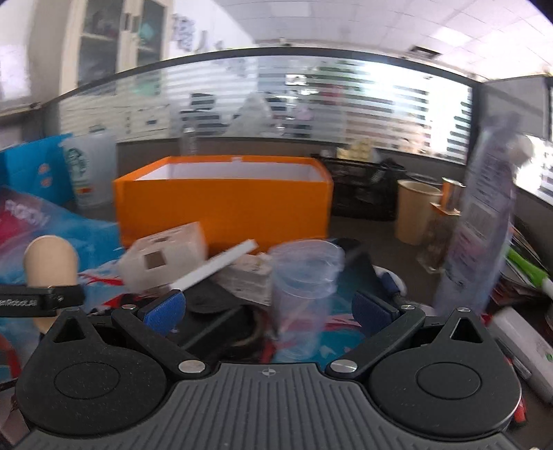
- Of point (105, 235) and point (149, 183), is the latter farther from the camera? Answer yes or no.
- No.
- Report the depth value at point (358, 177). I need it in meters. Tell me briefly.
- The depth of point (358, 177) is 0.471 metres.
- How far does point (281, 165) lie from the point of view of this shot, in meters? Tell me briefly.
- Point (281, 165) is at a depth of 0.461 metres.
- Give the depth of point (315, 75) relative to the camera. I need it in meters. Tell me briefly.
- Point (315, 75) sits 0.480 metres from the camera.
- Between point (315, 75) and point (281, 165), what's the distance, in meters? Tell me briefly.
- Going straight from point (315, 75) to point (281, 165) covers 0.232 metres.
- Who's farther from the camera here, point (55, 170) or point (215, 282)? Tell me briefly.
- Of point (55, 170) and point (215, 282), the one sitting further away is point (55, 170).
